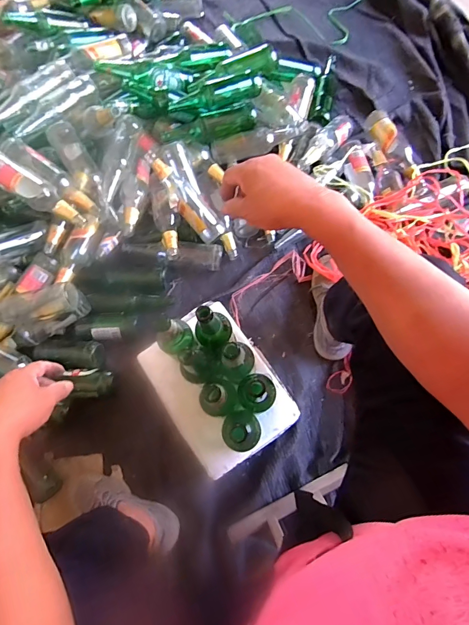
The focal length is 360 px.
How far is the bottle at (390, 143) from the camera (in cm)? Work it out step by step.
Endpoints: (370, 113), (412, 167)
Real size ≈ 19.5 cm
Size in the image = √((412 − 370)² + (167 − 113)²) = 68 px
Depth = focal length × real size ÷ size in the image = 360 × 19.5 ÷ 68 = 103.2 cm
